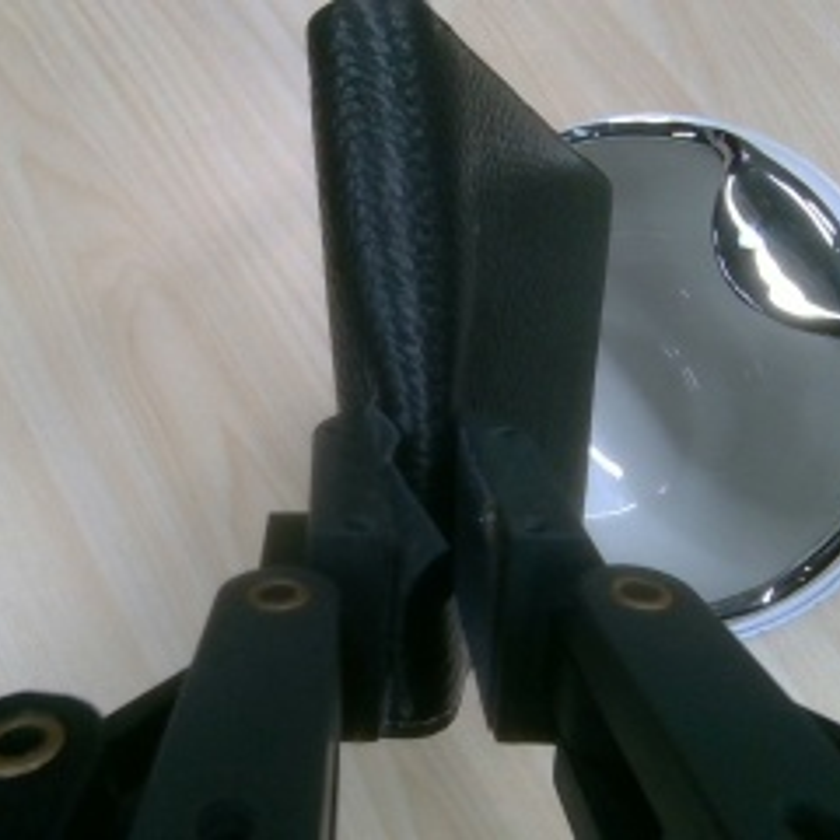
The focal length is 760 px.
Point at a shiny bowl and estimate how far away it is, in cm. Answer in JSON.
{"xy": [736, 404], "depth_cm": 23.5}
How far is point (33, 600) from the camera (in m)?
0.29
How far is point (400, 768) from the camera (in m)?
0.26
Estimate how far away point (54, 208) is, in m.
0.31
